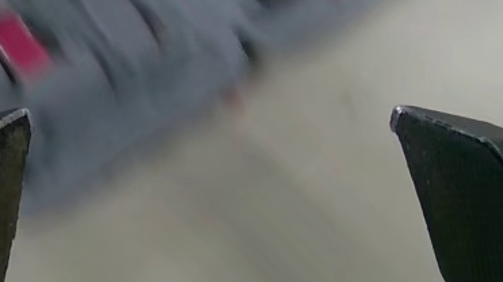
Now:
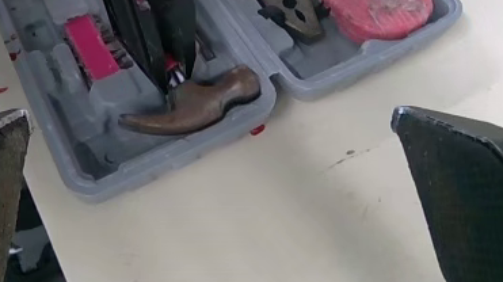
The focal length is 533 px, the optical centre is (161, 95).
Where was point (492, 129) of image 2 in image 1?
on the gripper
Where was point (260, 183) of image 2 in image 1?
[248, 163]
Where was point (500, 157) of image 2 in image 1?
on the gripper
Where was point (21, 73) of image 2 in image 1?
out of view
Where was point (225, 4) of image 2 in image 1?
out of view
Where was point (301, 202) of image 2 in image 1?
[304, 176]
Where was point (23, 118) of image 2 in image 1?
on the gripper
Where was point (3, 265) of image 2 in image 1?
on the gripper
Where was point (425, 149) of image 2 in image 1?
on the gripper
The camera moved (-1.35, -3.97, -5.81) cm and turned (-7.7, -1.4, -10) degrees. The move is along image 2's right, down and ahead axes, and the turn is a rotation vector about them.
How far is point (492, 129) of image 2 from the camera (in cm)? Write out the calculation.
In image 1: it moves with the camera, so can't triangulate
Depth by eye ≈ 8.0 cm
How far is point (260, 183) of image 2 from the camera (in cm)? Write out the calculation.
In image 1: (248, 163)
Lens distortion: small
With the camera's turn undone = (248, 163) rotated by (7.7, 1.4, 10) degrees = (254, 107)
Parallax in y = 107 - 183 = -76 px
Pixels from centre = 107 - 95 = 12 px
Depth = (focal length × move down - pixels from centre × move ahead) / parallax = (533 × (-3.97) - 12 × (-5.81)) / (-76) = (-2116.01 - (-69.72)) / (-76) = -2046.29 / (-76) = 26.9 cm
